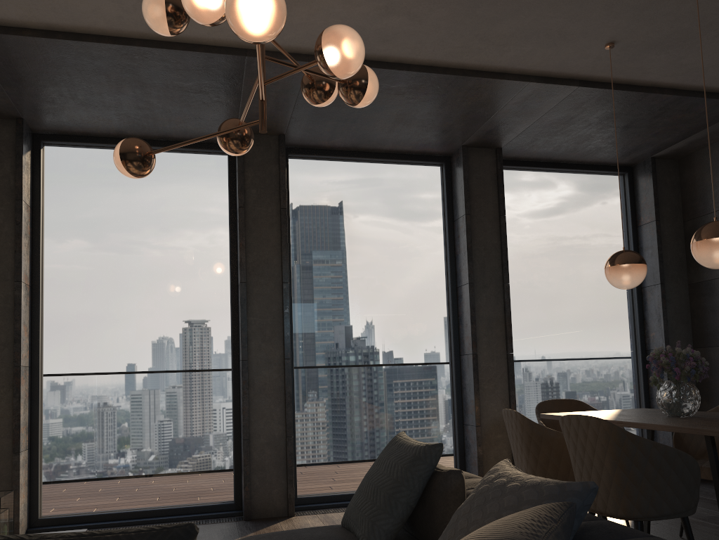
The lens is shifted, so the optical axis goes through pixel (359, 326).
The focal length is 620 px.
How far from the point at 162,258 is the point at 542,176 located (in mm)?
3539

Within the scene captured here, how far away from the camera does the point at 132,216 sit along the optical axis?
4935 mm

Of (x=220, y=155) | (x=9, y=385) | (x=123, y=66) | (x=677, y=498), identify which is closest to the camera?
(x=677, y=498)

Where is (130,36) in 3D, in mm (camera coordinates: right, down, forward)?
(-1326, -1684, 3598)

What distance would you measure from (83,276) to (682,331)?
17.3ft

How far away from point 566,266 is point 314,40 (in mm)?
3283

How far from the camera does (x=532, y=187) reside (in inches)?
230

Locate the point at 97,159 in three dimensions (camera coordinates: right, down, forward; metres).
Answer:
(-2.07, -1.33, 4.91)

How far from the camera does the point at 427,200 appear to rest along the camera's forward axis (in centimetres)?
556

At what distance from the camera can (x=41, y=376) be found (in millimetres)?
4675

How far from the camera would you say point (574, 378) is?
5.76 metres

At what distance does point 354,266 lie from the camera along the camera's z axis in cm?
535

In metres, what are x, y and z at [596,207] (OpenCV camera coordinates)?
(2.29, -1.15, 5.98)

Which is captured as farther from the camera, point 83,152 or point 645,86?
point 83,152

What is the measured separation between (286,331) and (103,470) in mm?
1741

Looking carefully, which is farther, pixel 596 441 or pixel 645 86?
pixel 645 86

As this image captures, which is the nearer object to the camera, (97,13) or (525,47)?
(97,13)

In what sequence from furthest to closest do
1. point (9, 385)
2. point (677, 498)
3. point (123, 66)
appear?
1. point (9, 385)
2. point (123, 66)
3. point (677, 498)

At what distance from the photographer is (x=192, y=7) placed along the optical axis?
7.21ft

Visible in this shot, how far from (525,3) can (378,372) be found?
9.76 feet

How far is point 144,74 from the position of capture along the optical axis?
3953 mm

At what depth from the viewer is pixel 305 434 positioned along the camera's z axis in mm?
5116

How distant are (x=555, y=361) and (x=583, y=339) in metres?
0.37
